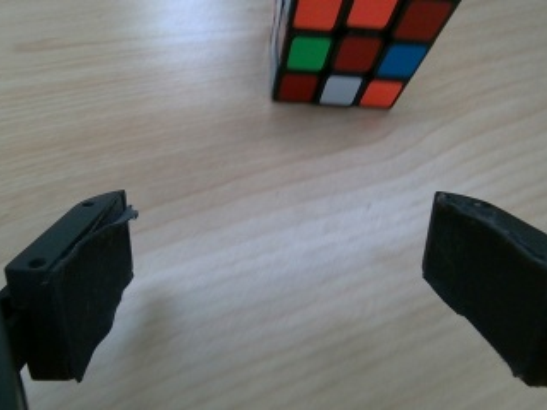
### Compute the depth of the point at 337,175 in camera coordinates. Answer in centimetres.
Approximately 15.4 cm.

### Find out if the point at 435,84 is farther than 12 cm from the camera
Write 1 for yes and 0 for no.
1

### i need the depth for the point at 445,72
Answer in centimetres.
Looks like 19.4 cm.

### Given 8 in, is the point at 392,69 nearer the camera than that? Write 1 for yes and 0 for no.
1

